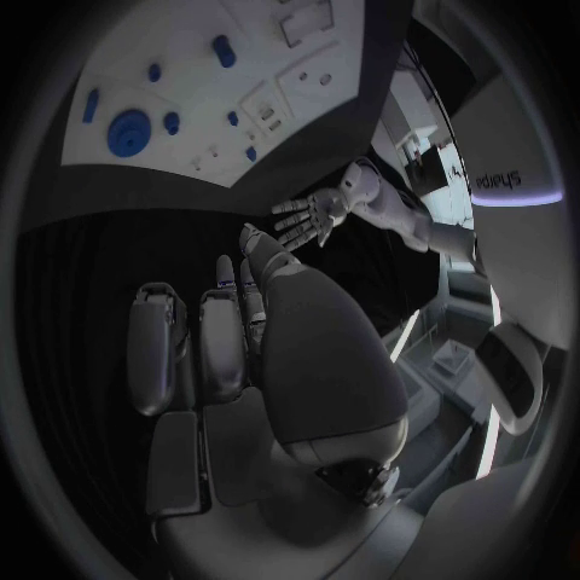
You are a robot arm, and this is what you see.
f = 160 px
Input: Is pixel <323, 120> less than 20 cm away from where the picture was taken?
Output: no
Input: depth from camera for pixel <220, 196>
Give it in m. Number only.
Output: 0.431
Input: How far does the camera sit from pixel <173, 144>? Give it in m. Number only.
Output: 0.182
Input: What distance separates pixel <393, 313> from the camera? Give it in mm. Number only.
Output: 1152
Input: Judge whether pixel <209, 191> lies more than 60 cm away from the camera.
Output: no
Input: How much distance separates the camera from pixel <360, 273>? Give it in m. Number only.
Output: 1.144
